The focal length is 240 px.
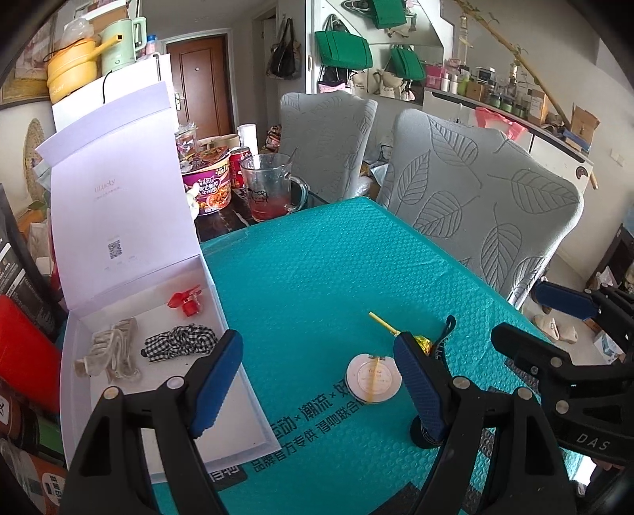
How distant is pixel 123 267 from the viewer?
0.225 meters

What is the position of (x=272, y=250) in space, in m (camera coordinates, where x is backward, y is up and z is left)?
(-0.341, 0.025, 0.061)

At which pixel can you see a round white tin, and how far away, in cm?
(373,378), 20.4 cm

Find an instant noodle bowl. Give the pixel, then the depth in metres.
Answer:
(210, 186), 0.407 metres

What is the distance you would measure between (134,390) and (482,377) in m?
0.383

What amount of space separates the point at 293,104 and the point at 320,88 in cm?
101.7

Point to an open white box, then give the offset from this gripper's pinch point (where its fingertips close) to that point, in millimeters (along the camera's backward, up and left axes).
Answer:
[238,432], offset (-44, -114, 69)

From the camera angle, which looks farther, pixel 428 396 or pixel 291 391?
pixel 291 391

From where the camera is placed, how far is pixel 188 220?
0.839 ft

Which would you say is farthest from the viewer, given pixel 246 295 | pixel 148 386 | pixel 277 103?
pixel 277 103

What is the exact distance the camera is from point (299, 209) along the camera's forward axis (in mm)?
397

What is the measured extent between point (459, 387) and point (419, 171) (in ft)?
1.600

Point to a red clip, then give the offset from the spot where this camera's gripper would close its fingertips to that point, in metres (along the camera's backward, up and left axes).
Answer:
[186, 303], offset (-0.123, -0.007, 0.149)

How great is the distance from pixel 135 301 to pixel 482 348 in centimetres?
42.8

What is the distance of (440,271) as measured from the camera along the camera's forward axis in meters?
0.308

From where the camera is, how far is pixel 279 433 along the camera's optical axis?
0.582 ft

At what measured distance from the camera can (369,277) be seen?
30.7 cm

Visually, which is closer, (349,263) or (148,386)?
(148,386)

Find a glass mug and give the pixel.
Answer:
(272, 186)

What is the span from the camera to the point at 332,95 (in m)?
0.678

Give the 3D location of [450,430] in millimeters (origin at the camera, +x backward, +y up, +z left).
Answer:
(-47, -44, -36)

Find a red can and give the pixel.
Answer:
[240,159]

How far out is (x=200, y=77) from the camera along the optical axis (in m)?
2.398
